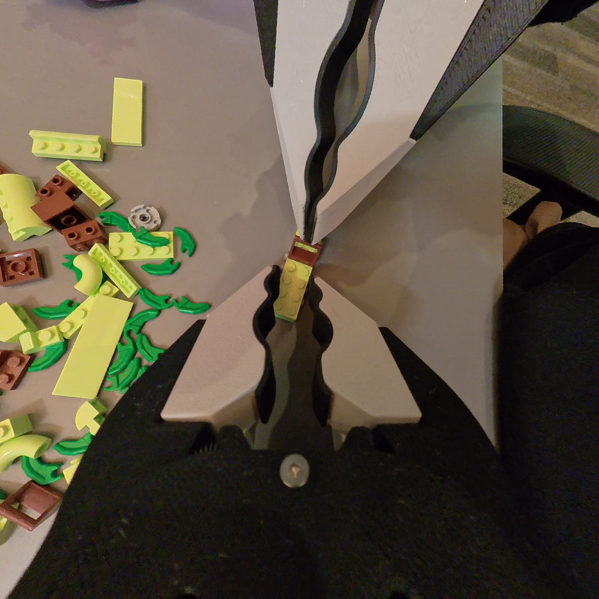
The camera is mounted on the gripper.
Depth-wise, of the spot at 328,138 and the spot at 598,15, the nearer is the spot at 328,138.
The estimated depth of the spot at 581,129 from the camera is 27.0 cm.
From the lens, the spot at 329,306 is about 10.5 cm away.
In this photo, of the spot at 150,45 and the spot at 306,266, the more distant one is the spot at 150,45.
A straight line from the spot at 421,300 to the spot at 328,138 would be 11.8 cm long.
Seen from the camera, the spot at 421,300 lies at a depth of 17.0 cm.
The estimated distance from the spot at 581,129 to the spot at 306,266 is 36.1 cm.
